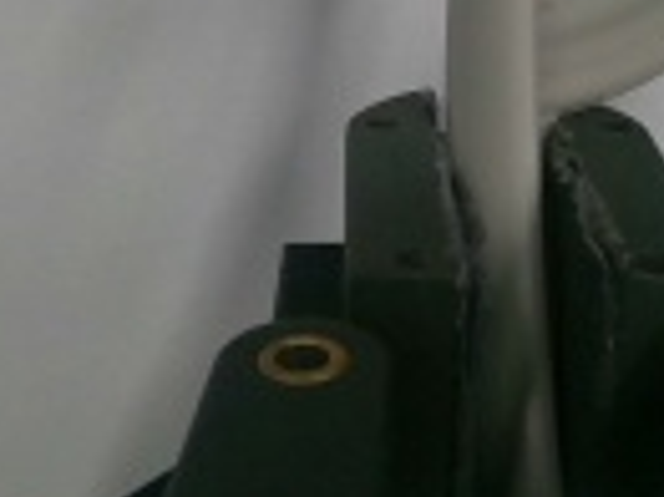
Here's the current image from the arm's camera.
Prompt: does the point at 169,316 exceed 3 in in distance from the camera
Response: yes

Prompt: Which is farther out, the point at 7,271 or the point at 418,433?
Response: the point at 7,271

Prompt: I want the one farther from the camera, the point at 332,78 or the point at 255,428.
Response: the point at 332,78

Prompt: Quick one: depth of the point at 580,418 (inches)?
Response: 3.2 in

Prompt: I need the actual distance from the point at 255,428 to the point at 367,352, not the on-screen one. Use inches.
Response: 0.4 in

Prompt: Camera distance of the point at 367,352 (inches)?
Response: 2.9 in

